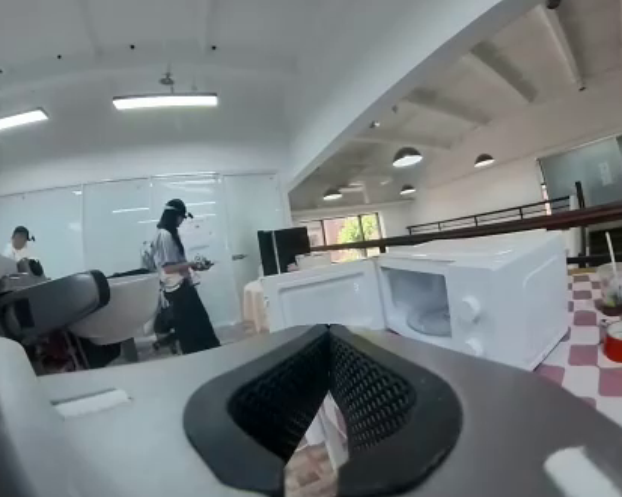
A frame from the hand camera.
Input: Which object lies further away from the lens, the spot at pixel x=423, y=27 or the spot at pixel x=292, y=314?
Output: The spot at pixel x=423, y=27.
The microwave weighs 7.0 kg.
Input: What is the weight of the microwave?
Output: 7.0 kg
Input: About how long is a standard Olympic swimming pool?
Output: A standard Olympic swimming pool is 50 metres long.
Input: i need the depth for the spot at pixel x=134, y=187
Report lengths in meters.
Output: 2.93 m.
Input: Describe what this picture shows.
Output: A gripper's dark jaws point toward a white microwave with its door open on a table, with people wearing caps in a bright white room behind it.
Input: I need to know: is the microwave at x=451, y=298 nearer the camera than the spot at pixel x=467, y=317 is? (Y/N)
Output: N.
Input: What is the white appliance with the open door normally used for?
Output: It is normally used for heating or cooking food.
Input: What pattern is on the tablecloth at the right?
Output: Pinkish and white checks
Input: How much distance separates the camera from the spot at pixel x=452, y=187, in meters?
Output: 6.03 m.
